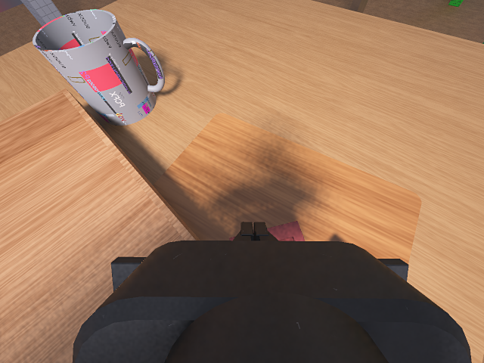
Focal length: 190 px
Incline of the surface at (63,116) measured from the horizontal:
90 deg
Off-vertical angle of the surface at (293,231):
90 deg
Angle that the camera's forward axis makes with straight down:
28 deg
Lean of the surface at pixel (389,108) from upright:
90 deg
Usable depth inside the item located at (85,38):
105mm
